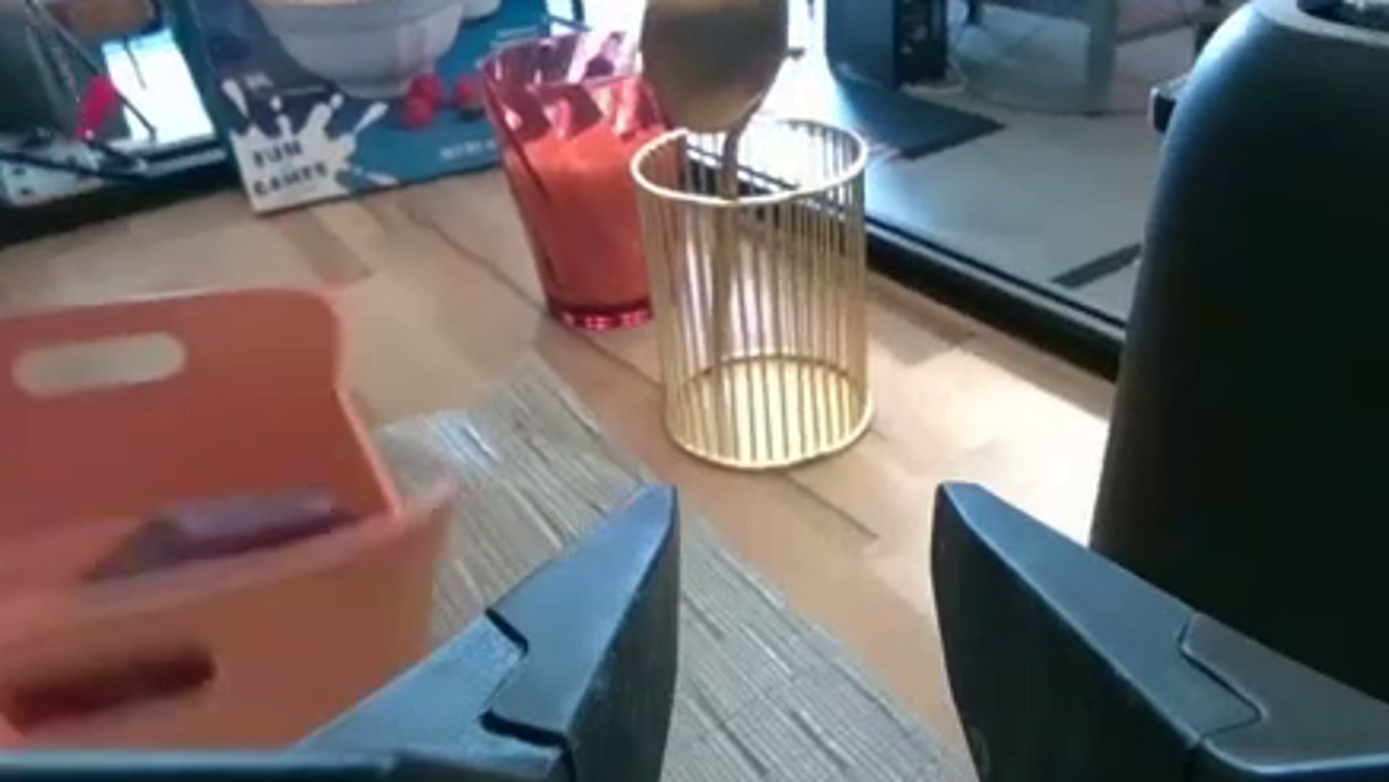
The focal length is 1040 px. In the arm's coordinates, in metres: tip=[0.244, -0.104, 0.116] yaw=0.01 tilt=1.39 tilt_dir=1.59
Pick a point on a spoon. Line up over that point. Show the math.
Spoon: pixel (710, 14)
Going straight down, the gripper lands: below the image
Gap right in the image ≈ -0.016 m
Gap up in the image ≈ 0.217 m
Image right, in the arm's axes = (cos(yaw), sin(yaw)) = (cos(0.01), sin(0.01)) = (1.000, 0.010)
Image up, in the arm's axes = (-sin(yaw), cos(yaw)) = (-0.010, 1.000)
Move = gap right × image right + gap up × image up = -0.016 × (1.000, 0.010) + 0.217 × (-0.010, 1.000) = (-0.018, 0.217) m
New position = tip + move = (0.244, -0.104) + (-0.018, 0.217) = (0.226, 0.113) m
Length of the move = √((-0.018)² + 0.217²) = 0.218 m
Lined up to begin with (within 0.02 m)? 0.218 ≥ 0.02, so no
